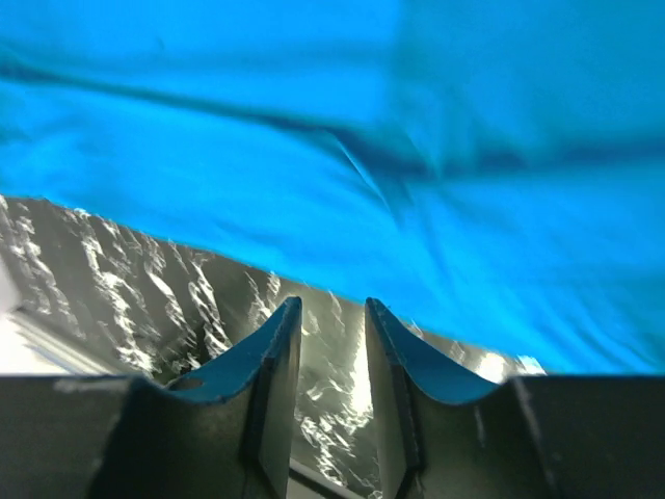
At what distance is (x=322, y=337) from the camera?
1.027ft

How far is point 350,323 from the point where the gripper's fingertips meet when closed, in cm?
14.6

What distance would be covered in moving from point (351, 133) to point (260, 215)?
0.299 feet

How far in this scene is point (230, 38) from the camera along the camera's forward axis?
219 mm

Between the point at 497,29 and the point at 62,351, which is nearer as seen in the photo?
the point at 497,29

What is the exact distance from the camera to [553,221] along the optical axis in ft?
0.571

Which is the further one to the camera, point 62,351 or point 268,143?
point 62,351

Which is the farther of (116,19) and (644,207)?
(116,19)

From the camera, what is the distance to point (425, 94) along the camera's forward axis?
183 millimetres

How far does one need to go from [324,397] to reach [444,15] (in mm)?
294

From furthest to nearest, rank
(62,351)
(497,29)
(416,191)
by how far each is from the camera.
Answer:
(62,351) → (416,191) → (497,29)

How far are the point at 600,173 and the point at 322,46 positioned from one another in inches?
5.39

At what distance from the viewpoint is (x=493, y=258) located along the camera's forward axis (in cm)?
19.0

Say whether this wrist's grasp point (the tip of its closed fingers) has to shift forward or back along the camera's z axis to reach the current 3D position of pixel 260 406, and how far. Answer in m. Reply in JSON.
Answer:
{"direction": "back", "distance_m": 0.074}

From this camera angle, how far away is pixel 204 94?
245 millimetres

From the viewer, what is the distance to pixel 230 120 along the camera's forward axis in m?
0.244

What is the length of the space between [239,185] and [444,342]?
167 millimetres

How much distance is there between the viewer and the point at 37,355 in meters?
0.675

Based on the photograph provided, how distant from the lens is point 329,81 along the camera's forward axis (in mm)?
203

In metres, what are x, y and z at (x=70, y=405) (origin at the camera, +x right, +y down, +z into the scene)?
(-0.022, 0.012, 0.033)

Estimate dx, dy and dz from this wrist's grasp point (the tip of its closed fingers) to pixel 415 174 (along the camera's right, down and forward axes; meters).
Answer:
(0.041, -0.059, 0.054)

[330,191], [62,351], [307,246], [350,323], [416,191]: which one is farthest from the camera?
[62,351]

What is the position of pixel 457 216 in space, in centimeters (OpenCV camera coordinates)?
(5.7, -1.7, 19.0)

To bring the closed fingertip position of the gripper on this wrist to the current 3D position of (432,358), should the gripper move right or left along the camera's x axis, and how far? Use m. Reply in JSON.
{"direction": "right", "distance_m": 0.023}

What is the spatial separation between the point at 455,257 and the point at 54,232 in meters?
0.431

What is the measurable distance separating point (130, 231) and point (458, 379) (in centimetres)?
36.0

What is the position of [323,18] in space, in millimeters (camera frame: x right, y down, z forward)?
(-6, -111, 191)
